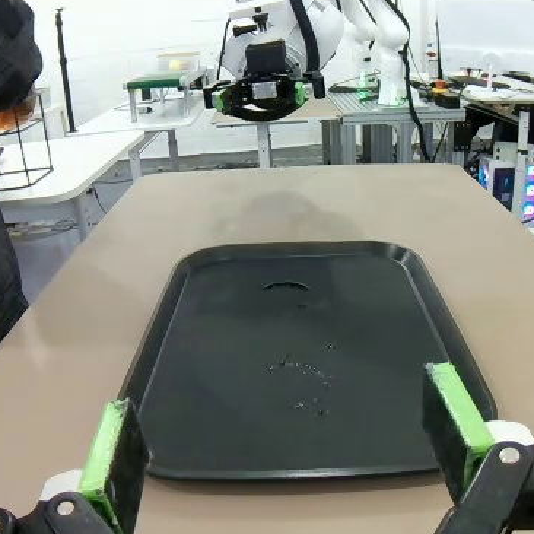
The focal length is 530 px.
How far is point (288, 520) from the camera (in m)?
0.27
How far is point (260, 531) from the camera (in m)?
0.27
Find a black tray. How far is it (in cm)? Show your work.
Location: (285, 353)
Edges: (133, 367), (470, 354)
Size in the image = √((470 − 133)² + (367 − 354)²) = 337 px
Real size ≈ 26.6 cm
Distance from the camera = focal length × real size / size in the image = 530 × 26.6 / 337 = 41.8 cm
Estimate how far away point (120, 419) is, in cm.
12.7
